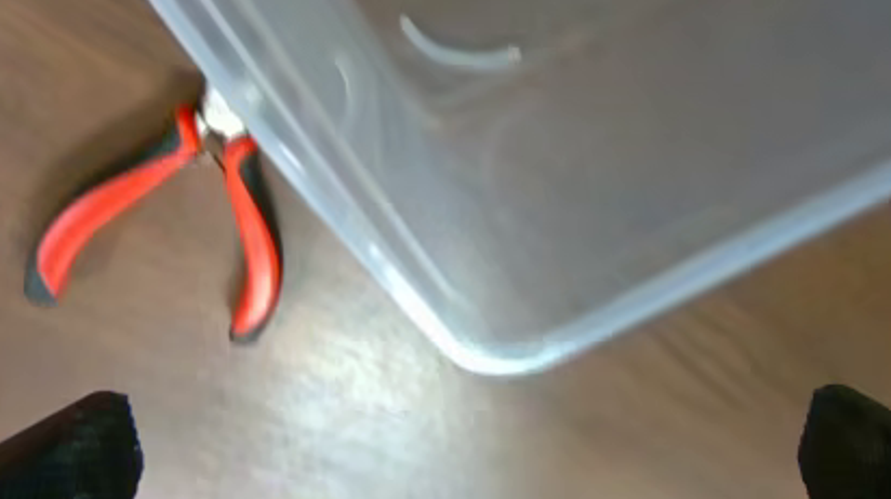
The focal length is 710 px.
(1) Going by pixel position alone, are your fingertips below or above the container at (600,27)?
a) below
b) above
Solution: a
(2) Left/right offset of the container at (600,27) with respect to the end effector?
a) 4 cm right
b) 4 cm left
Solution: a
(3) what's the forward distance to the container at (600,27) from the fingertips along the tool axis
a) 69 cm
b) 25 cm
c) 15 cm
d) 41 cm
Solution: c
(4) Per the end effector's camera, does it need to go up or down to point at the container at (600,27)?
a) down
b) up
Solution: b
